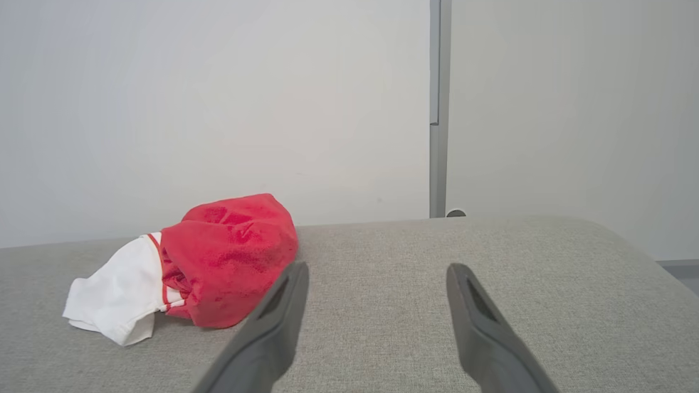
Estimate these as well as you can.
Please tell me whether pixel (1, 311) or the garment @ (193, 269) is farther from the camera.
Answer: pixel (1, 311)
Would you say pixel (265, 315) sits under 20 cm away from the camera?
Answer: yes
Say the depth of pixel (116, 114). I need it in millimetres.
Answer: 653 mm
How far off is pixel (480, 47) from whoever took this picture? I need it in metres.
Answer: 0.599 m
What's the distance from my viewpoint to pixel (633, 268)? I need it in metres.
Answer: 0.351 m
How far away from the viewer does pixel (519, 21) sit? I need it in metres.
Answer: 0.580 m
